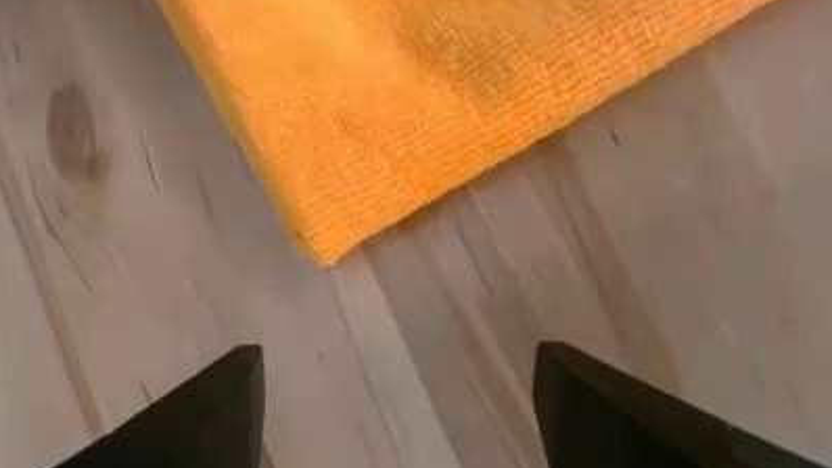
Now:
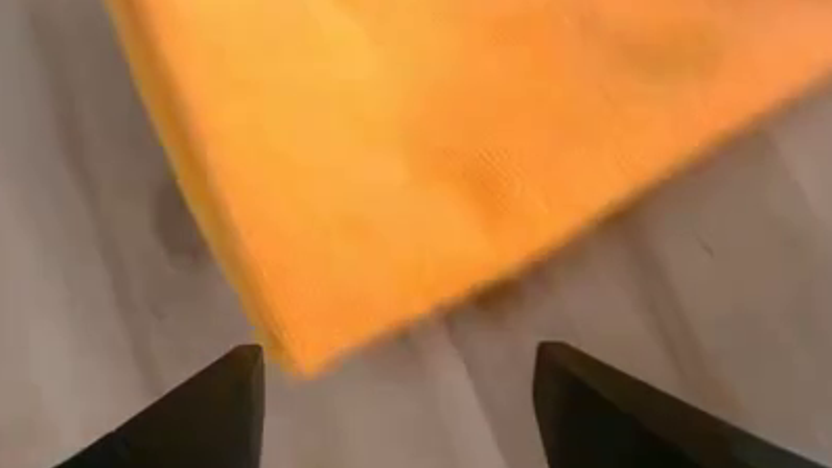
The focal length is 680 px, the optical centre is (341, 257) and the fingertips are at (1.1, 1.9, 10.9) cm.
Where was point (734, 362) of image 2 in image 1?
[651, 268]
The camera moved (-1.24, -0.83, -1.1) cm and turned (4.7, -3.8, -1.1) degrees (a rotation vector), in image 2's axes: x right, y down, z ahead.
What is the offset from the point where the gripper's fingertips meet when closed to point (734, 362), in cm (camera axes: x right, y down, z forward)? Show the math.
Same point in image 1: (651, 268)
Lens distortion: small
With the camera's turn undone = (651, 268) rotated by (-4.7, 3.8, 1.1) degrees = (708, 332)
Parallax in y = 332 - 362 = -30 px
Pixels from centre = 332 - 257 = 75 px
Depth = (focal length * move down - pixels from centre * move ahead) / parallax = (680 * (-0.83) - 75 * (-1.1)) / (-30) = (-564.4 - (-82.5)) / (-30) = -481.9 / (-30) = 16.1 cm
Right of the camera = (x - centre x) * depth / focal length = (734 - 341) * 16.1 / 680 = 9.3 cm
Down from the camera = (y - centre y) * depth / focal length = (362 - 257) * 16.1 / 680 = 2.5 cm
Offset = (right, down, depth) - fingertips = (9.3, 2.5, 16.1) - (1.1, 1.9, 10.9) = (8.2, 0.6, 5.2) cm
Would closing now pinch that exact spot? no
